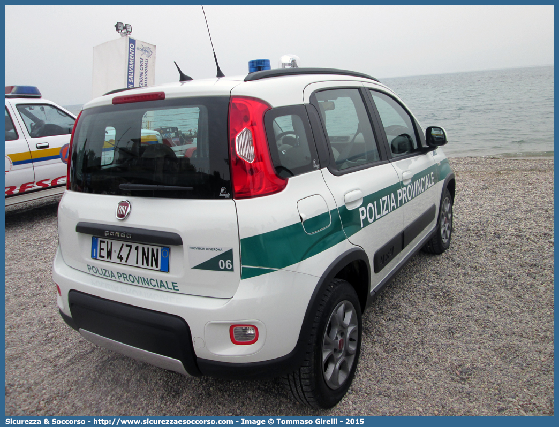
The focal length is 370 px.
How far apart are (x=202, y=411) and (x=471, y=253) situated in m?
3.29

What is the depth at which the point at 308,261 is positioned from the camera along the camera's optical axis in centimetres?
173

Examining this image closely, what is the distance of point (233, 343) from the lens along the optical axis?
5.36ft

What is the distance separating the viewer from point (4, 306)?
3258 millimetres

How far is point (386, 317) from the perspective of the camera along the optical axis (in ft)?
9.57

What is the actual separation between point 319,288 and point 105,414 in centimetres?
142

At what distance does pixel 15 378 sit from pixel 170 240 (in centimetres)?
169

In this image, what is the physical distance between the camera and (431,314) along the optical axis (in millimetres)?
2934

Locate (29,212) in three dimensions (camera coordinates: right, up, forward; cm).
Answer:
(-443, 1, 657)

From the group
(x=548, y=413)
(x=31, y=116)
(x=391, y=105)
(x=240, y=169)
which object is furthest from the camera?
(x=31, y=116)

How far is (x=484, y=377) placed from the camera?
87.8 inches

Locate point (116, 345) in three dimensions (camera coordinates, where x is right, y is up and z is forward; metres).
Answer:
(-0.82, -0.67, 1.86)

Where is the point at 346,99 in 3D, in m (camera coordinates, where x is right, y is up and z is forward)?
(0.45, 0.76, 2.47)

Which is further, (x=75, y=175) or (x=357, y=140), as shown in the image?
(x=357, y=140)

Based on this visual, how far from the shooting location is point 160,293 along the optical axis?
1714 millimetres

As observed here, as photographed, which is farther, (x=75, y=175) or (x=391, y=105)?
(x=391, y=105)

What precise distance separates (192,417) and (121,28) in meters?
6.07

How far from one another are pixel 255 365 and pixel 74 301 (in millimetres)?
1055

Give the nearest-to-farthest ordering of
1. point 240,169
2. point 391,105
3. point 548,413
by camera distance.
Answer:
point 240,169 → point 548,413 → point 391,105

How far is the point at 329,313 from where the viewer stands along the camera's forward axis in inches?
73.7

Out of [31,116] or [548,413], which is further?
[31,116]

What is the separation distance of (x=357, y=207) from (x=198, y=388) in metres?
1.44

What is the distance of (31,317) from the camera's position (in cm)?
312
